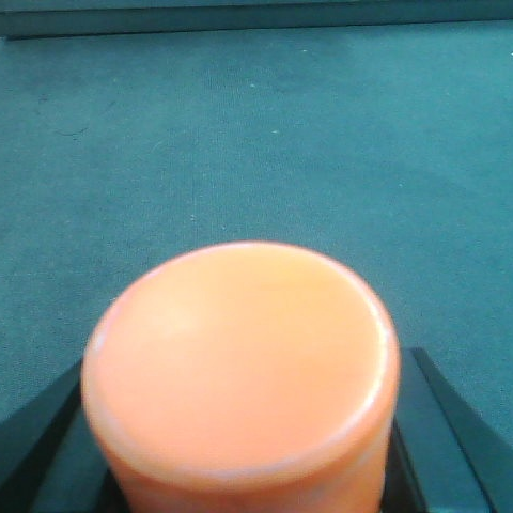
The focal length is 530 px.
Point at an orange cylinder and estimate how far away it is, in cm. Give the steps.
Pixel: (241, 369)
Edge pixels: (82, 377), (398, 377)
Size in the image = 398 - 82 = 316 px
Real size: about 4.6 cm
Distance from the camera = focal length * real size / size in the image = 530 * 4.6 / 316 = 7.7 cm
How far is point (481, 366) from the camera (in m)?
0.432
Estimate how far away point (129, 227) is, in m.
0.552
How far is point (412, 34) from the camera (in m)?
0.853
